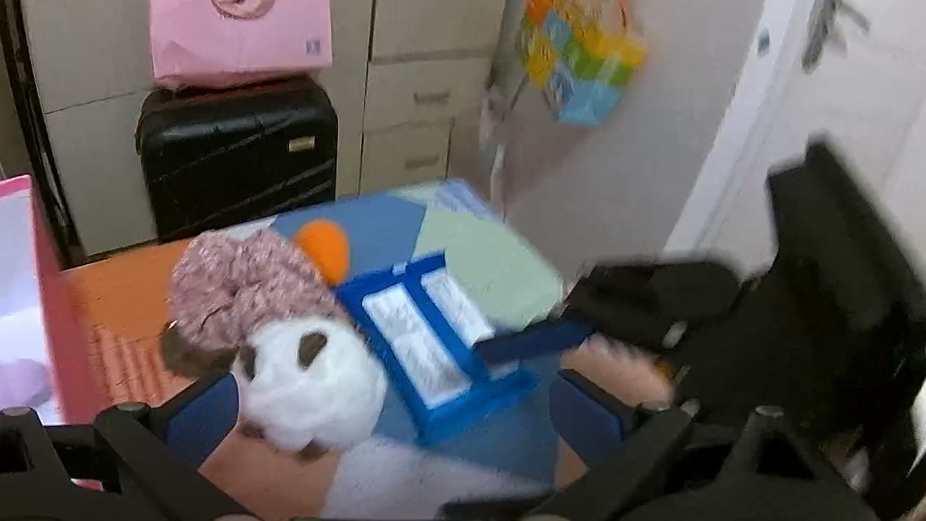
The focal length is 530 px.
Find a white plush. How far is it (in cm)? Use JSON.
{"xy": [329, 404], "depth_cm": 25.2}
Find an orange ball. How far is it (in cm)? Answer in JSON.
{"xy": [321, 239], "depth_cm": 37.3}
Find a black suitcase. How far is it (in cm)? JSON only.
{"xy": [223, 159], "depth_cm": 85.1}
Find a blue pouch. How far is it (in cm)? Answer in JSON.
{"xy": [419, 322], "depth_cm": 34.0}
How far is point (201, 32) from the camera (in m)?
0.782
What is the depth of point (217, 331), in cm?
32.1
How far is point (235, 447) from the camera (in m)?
0.280
